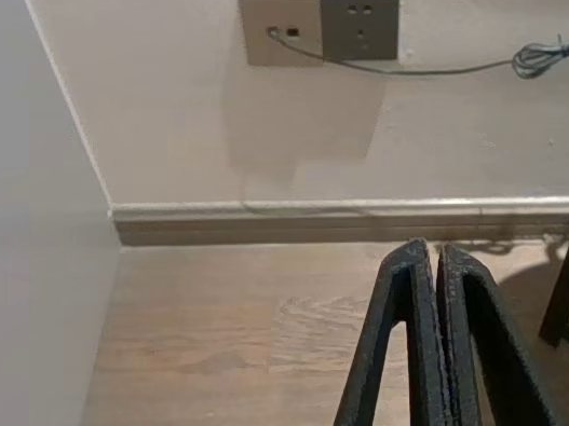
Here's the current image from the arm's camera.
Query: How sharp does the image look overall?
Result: Somewhat soft and slightly blurry
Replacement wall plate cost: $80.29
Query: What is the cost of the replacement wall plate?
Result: $80.29
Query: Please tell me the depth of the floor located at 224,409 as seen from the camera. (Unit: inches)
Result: approximately 33.3 inches
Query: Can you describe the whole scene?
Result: The view looks down at a pale wall with outlet plates, a baseboard and a floor with a wood-grain look. A thin cable is plugged into one of the plates and runs to the right, where it is bundled up. The dark fingers of a gripper reach in from the bottom, and part of a dark object shows at the right edge.
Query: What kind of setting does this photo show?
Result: It shows an indoor corner where pale walls meet a floor with a wood-grain look.
